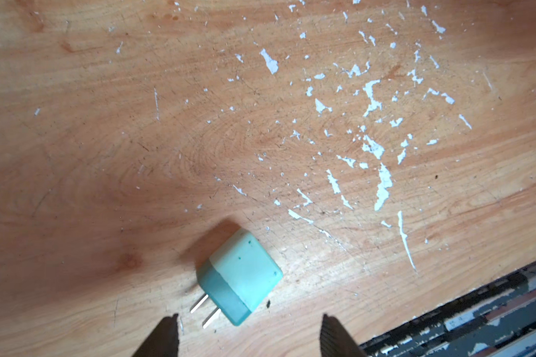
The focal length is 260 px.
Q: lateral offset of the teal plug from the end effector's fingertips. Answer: Left: 0.004 m.
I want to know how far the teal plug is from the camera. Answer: ~0.165 m.
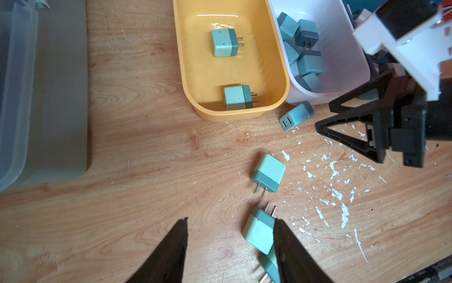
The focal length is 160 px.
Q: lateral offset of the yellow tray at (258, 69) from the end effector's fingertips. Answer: Right: 0.059 m.
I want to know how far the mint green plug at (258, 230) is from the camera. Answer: ~0.225 m.
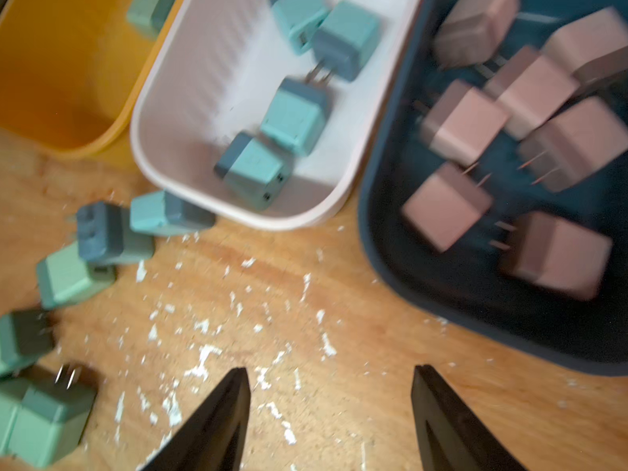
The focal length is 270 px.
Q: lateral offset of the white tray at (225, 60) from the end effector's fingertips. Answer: Left: 0.095 m.
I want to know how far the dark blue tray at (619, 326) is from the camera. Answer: ~0.144 m.
